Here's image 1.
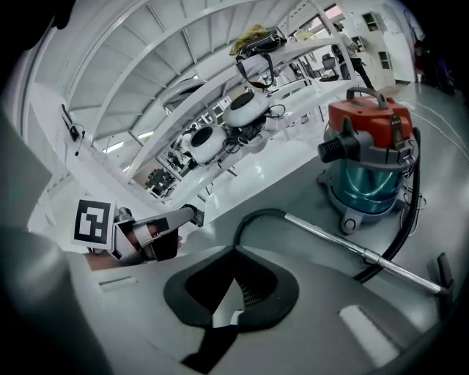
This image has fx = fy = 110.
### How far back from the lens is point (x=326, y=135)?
Roughly 28.4 cm

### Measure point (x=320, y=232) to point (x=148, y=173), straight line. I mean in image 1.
Roughly 593.7 cm

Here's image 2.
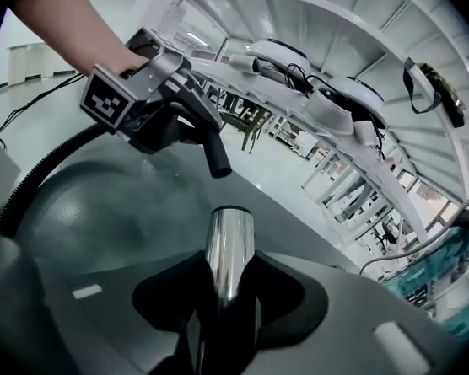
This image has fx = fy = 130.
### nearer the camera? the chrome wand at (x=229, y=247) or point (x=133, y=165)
The chrome wand at (x=229, y=247)

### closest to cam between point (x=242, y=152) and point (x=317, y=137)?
Point (x=317, y=137)

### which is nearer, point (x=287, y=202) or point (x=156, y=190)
Point (x=156, y=190)

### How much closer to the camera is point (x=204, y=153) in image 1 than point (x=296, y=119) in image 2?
14.2 cm

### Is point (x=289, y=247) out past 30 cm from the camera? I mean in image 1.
Yes

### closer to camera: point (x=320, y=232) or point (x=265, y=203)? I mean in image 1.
Point (x=320, y=232)

